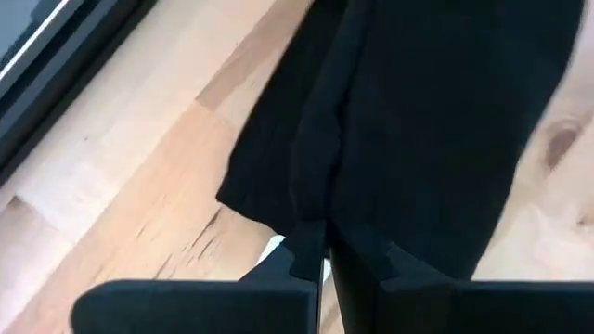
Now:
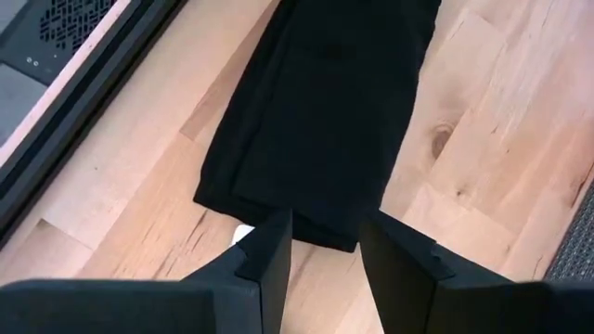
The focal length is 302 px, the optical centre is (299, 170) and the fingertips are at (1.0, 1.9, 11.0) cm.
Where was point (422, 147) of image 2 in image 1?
[534, 150]
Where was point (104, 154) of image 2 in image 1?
[98, 120]
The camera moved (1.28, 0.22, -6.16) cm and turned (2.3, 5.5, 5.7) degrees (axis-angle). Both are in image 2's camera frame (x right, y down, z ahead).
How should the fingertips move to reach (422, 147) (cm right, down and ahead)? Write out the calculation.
In image 1: (534, 150)
Lens distortion: small
Without the rotation = (534, 150) rotated by (-2.3, -5.5, -5.7) degrees = (488, 143)
Parallax in x = 488 − 422 = 66 px
Pixels from centre = 488 − 299 = 189 px
Depth = (focal length × move right − pixels from centre × move ahead) ÷ parallax = (302 × 1.28 − 189 × (-6.16)) ÷ 66 = (386.56 − (-1164.24)) ÷ 66 = 1550.8 ÷ 66 = 23.5 cm
Right of the camera ≈ 9.7 cm
Down from the camera ≈ -1.7 cm
Offset = (right, down, depth) − fingertips = (9.7, -1.7, 23.5) − (1.0, 1.9, 11.0) = (8.7, -3.6, 12.5) cm
Between the fingers? no
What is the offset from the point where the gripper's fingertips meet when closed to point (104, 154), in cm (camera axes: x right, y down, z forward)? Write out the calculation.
In image 1: (98, 120)
Lens distortion: small
Without the rotation = (98, 120) rotated by (-2.3, -5.5, -5.7) degrees = (51, 152)
Parallax in x = 51 − 104 = -53 px
Pixels from centre = 51 − 299 = -248 px
Depth = (focal length × move right − pixels from centre × move ahead) ÷ parallax = (302 × 1.28 − (-248) × (-6.16)) ÷ (-53) = (386.56 − 1527.68) ÷ (-53) = -1141.12 ÷ (-53) = 21.5 cm
Right of the camera ≈ -14.1 cm
Down from the camera ≈ -1.1 cm
Offset = (right, down, depth) − fingertips = (-14.1, -1.1, 21.5) − (1.0, 1.9, 11.0) = (-15.1, -3.0, 10.5) cm
Between the fingers? no
